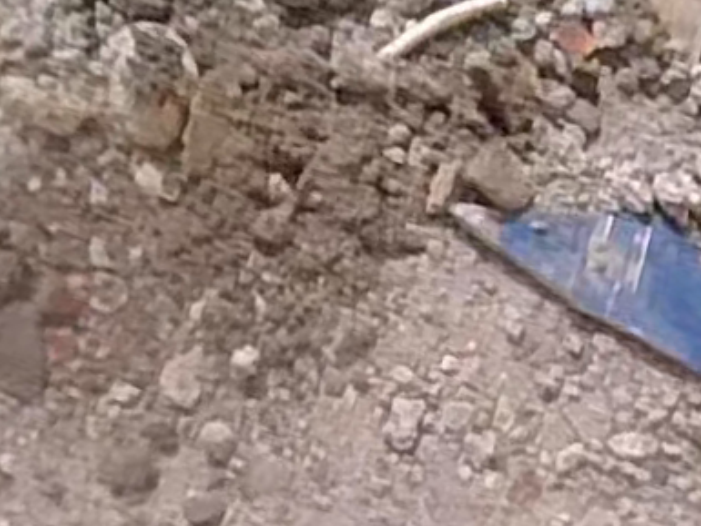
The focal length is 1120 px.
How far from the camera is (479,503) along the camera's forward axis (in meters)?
0.515

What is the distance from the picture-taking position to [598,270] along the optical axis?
0.532 metres

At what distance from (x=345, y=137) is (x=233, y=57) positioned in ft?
0.246

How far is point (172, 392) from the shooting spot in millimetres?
554

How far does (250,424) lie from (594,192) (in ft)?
0.659

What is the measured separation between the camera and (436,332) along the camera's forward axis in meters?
0.536

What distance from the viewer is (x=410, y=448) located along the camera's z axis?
0.526 metres

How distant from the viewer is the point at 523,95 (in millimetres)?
572

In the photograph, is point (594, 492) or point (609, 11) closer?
point (594, 492)

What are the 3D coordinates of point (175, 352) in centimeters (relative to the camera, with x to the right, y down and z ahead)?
(-8.2, 4.2, 55.4)

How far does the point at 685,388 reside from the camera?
0.524m

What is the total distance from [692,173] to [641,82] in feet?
0.186

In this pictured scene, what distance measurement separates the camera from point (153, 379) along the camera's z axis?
0.556 m

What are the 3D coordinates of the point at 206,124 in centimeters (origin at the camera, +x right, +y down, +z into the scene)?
(-6.7, -6.6, 54.5)

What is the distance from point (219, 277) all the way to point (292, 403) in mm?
69

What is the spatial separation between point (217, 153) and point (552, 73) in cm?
17.7

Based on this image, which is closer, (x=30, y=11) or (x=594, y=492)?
(x=594, y=492)

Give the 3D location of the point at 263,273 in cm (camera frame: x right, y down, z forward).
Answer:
(-4.1, 0.5, 54.7)

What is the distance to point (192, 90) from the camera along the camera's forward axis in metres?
0.550

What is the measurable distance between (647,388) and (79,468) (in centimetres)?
27.0
